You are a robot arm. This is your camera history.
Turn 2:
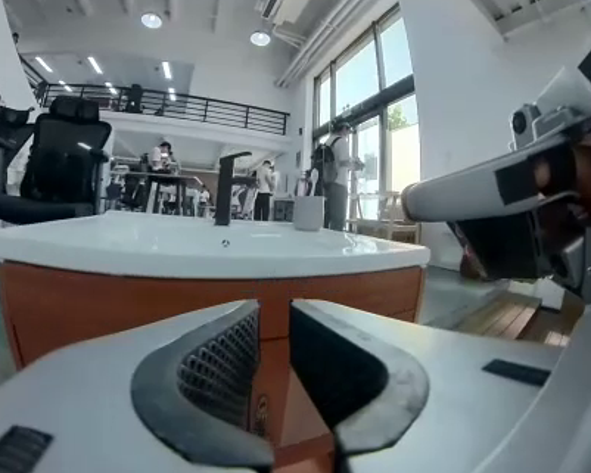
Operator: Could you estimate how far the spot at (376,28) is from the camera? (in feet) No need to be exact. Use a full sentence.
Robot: Along the camera's viewing axis, the spot at (376,28) is 11 feet out.
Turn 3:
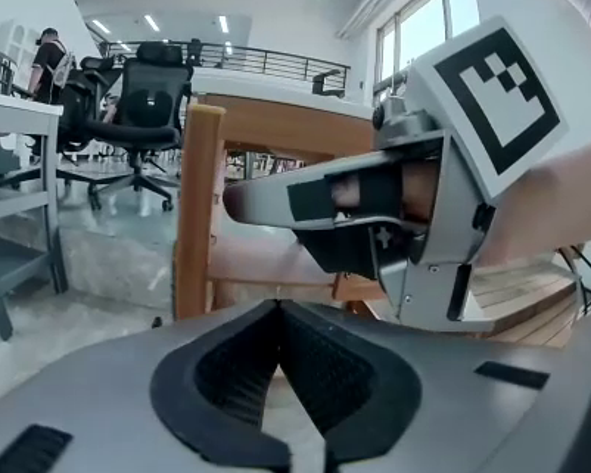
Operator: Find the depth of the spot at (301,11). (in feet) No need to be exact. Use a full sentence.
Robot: The distance between the lens and the spot at (301,11) is 15 feet.
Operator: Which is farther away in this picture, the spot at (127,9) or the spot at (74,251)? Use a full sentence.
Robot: Between the spot at (74,251) and the spot at (127,9), the one that lies farther from the camera is the spot at (127,9).
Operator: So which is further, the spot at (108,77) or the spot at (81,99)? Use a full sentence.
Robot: Measured from the camera, the farther of the spot at (108,77) and the spot at (81,99) is the spot at (108,77).
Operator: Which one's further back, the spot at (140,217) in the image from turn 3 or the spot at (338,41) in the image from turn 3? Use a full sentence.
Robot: Of the spot at (140,217) in the image from turn 3 and the spot at (338,41) in the image from turn 3, the one sitting further away is the spot at (338,41) in the image from turn 3.
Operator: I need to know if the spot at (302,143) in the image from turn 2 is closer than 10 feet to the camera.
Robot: no
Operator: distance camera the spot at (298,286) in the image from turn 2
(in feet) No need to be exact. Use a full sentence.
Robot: The estimated depth of the spot at (298,286) in the image from turn 2 from the camera is 1 foot.
